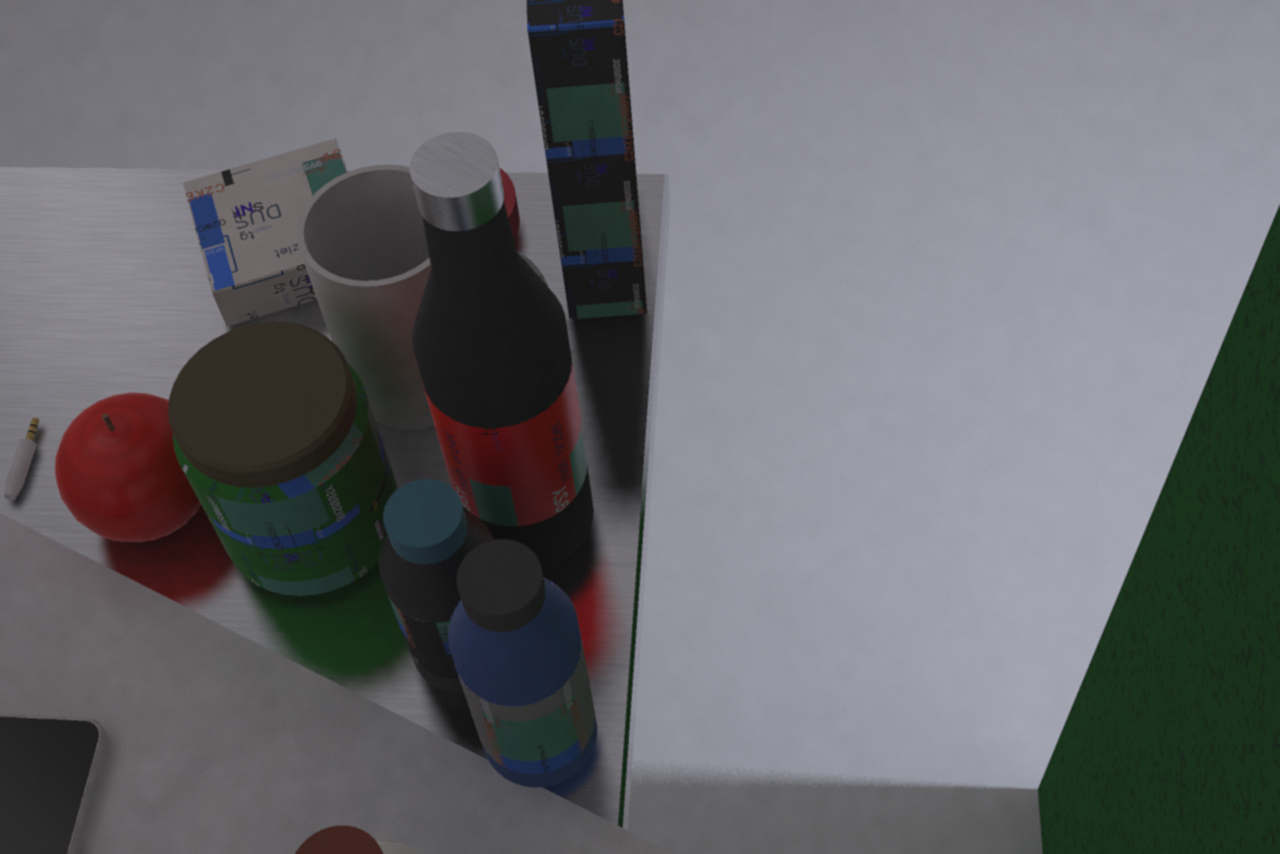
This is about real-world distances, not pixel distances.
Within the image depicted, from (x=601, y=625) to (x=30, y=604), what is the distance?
0.844ft

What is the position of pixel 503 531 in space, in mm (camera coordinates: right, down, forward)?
(-59, 45, 692)

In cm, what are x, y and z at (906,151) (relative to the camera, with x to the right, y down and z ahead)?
(33.4, -34.5, 202.0)

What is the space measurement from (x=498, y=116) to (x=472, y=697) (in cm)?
157.3

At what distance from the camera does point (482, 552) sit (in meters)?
0.569

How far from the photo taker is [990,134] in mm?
2029

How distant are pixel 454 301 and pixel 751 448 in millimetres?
1221

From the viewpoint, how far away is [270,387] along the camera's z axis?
2.146ft

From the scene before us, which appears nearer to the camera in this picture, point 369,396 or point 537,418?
point 537,418

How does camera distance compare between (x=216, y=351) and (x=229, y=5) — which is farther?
(x=229, y=5)

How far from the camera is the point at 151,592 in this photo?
723mm

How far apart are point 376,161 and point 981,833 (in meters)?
1.112

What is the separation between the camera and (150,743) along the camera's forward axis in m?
0.683

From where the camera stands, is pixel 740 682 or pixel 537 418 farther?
pixel 740 682

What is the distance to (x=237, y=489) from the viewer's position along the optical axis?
0.647m

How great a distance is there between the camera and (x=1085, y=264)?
1.906 meters

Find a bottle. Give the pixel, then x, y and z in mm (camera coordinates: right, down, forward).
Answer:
(496, 359), at (-53, -25, 597)

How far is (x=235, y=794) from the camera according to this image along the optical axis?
66.8cm
